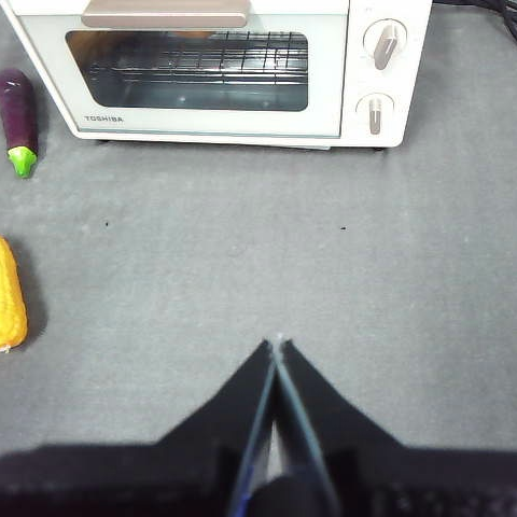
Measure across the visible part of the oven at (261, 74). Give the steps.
Real span ≈ 36.0 cm
Edge pixels: (39, 74), (416, 74)
Apparent span = 416 − 39 = 377 px
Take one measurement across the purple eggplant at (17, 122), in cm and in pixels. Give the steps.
Real span ≈ 3.6 cm
Edge pixels: (4, 125), (35, 119)
Apparent span = √((35 − 4)² + (125 − 119)²) = 32 px
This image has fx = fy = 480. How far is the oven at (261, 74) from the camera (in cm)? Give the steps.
Distance from the camera = focal length × real span / apparent span = 480 × 36.0 / 377 = 45.8 cm
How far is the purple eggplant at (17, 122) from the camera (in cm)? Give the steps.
Distance from the camera = focal length × real span / apparent span = 480 × 3.6 / 32 = 54.0 cm
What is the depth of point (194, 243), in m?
0.496
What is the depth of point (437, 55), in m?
0.637
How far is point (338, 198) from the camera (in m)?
0.521
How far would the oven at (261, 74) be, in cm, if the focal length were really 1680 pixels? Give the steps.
Distance from the camera = focal length × real span / apparent span = 1680 × 36.0 / 377 = 160.4 cm
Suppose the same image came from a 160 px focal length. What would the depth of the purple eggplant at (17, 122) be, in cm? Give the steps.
Distance from the camera = focal length × real span / apparent span = 160 × 3.6 / 32 = 18.0 cm
